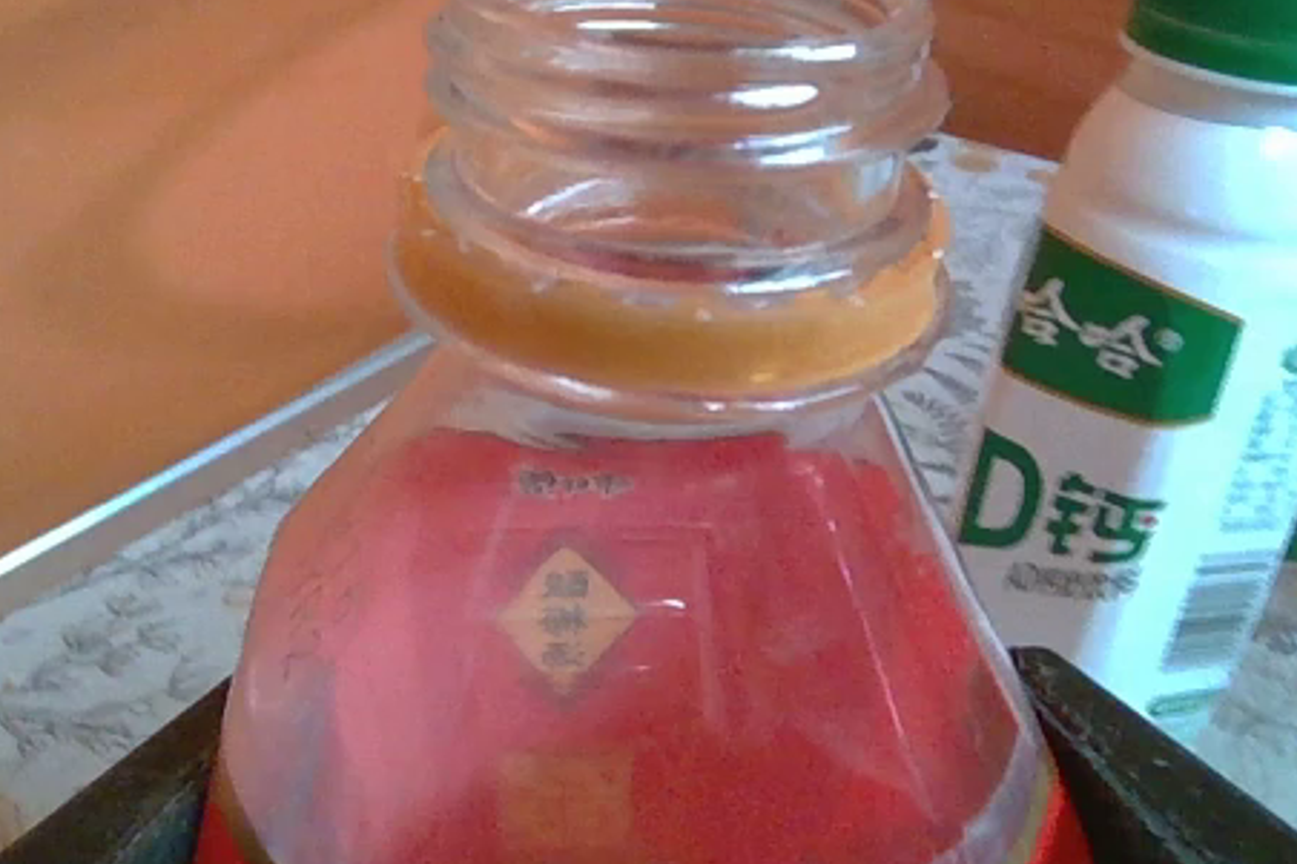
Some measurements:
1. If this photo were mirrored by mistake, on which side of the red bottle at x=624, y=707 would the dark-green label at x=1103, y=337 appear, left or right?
left
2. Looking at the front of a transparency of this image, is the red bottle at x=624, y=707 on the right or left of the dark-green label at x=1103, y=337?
left
